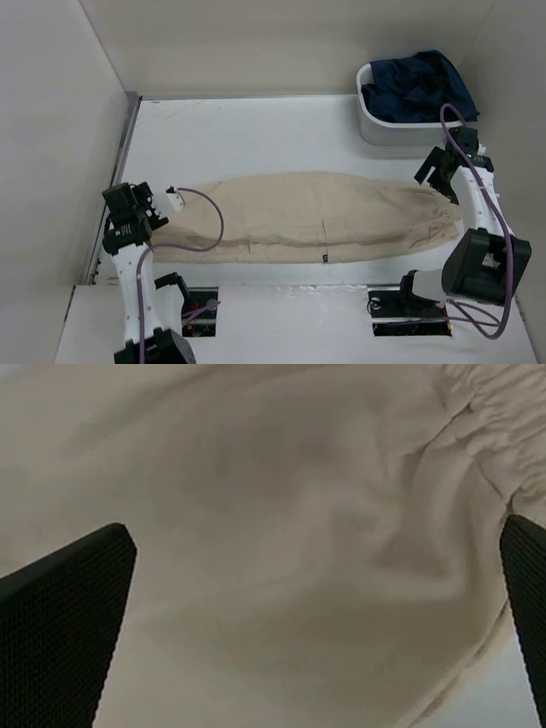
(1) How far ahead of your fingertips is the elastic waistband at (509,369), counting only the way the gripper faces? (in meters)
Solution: about 0.102 m
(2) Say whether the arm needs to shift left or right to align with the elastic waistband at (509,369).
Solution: right
